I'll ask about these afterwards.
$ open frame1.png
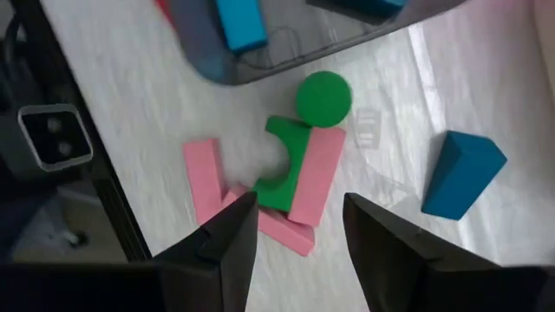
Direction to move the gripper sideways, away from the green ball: left.
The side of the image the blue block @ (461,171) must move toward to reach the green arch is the left.
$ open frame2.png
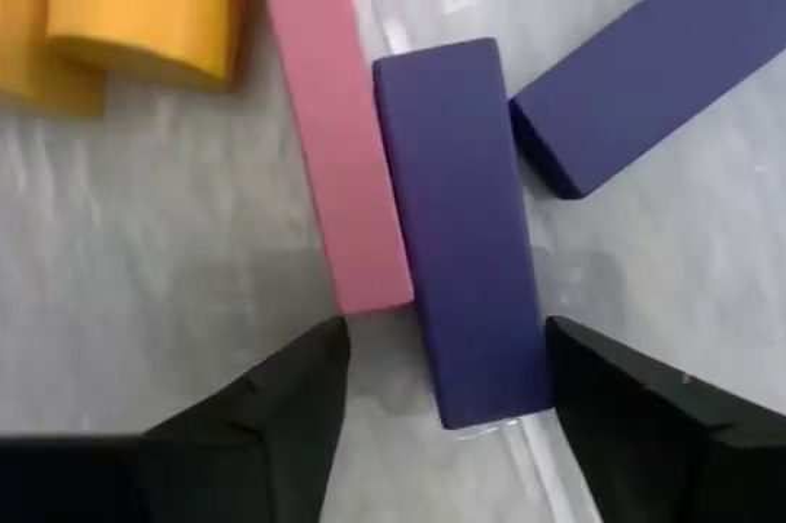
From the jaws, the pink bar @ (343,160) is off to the left as seen in the photo.
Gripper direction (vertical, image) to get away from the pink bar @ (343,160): down.
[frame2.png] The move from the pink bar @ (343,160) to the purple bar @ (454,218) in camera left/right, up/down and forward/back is 2.0 cm to the right, 0.9 cm down and 0.7 cm forward.
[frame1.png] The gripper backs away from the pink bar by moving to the left.
